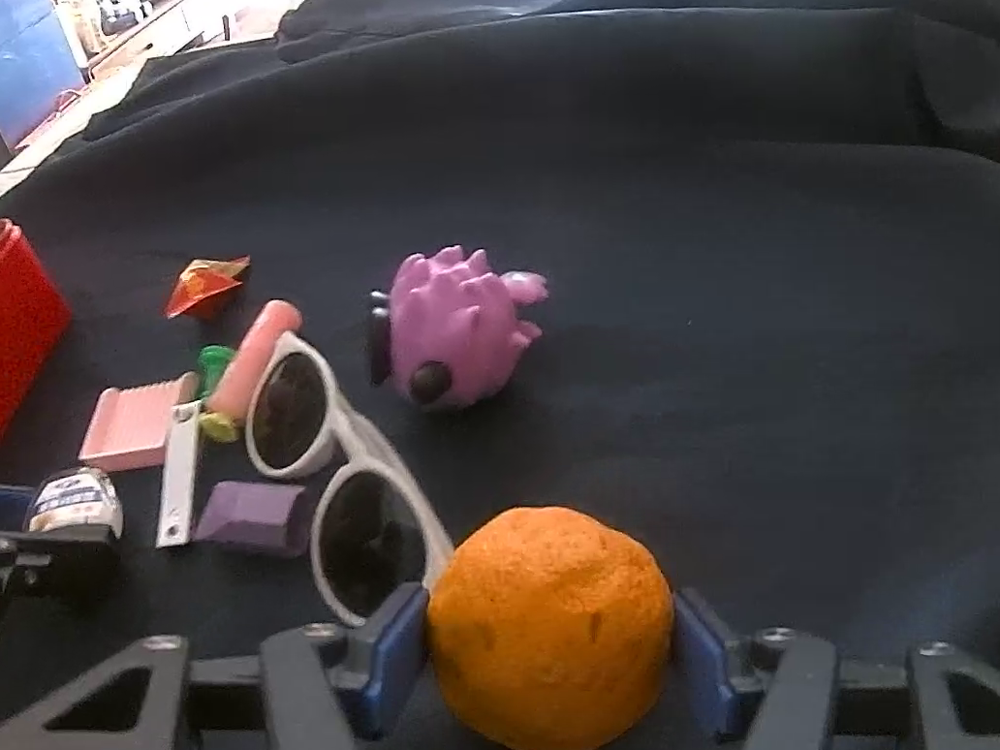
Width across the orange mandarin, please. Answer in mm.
43mm.

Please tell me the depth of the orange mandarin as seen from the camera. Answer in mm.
111mm.

